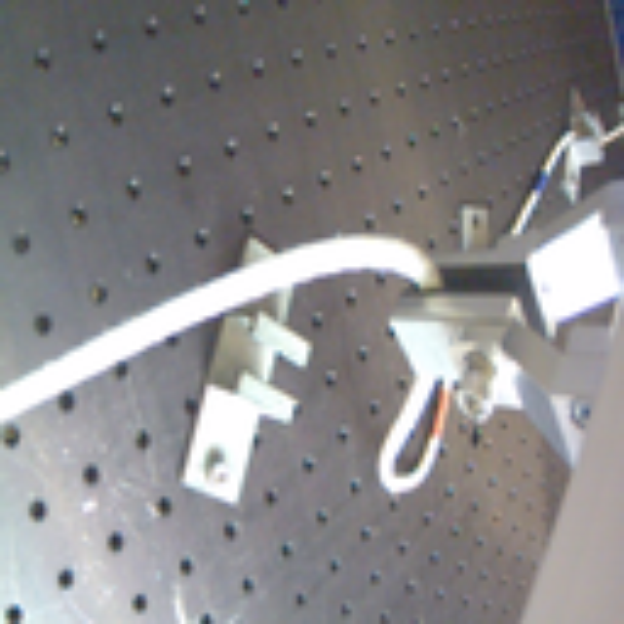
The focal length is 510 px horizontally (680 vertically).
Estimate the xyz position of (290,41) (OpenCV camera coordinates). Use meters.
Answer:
(-0.009, -0.102, 0.246)

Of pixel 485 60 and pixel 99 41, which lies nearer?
pixel 99 41

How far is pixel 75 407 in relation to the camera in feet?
0.60

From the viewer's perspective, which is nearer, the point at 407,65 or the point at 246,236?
the point at 246,236

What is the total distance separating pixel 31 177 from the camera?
0.17 meters

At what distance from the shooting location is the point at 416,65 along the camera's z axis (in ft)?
1.00

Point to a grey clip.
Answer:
[251,368]

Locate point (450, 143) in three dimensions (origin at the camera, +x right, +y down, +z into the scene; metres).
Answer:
(0.095, -0.083, 0.323)

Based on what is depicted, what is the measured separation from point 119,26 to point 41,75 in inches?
1.47

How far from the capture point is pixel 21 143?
171 mm

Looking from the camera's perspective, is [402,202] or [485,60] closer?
[402,202]

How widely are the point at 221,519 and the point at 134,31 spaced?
16.5 centimetres

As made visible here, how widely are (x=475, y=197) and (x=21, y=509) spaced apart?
304 millimetres

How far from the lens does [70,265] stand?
0.18 meters

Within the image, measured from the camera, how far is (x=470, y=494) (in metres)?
0.34

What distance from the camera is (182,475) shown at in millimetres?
211

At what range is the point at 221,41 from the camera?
0.22 m

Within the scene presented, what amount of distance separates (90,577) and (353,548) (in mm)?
143
